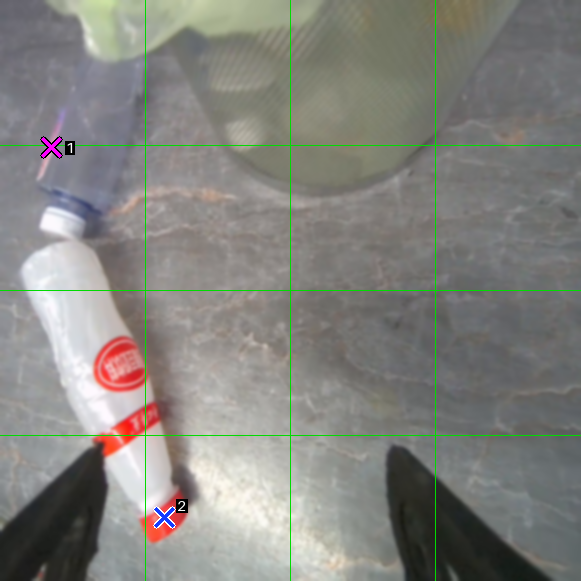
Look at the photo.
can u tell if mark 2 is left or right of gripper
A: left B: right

A

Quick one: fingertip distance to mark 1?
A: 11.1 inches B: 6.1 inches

A

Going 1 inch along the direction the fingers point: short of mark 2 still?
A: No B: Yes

B

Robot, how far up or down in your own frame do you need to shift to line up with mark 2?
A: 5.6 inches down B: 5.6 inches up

A

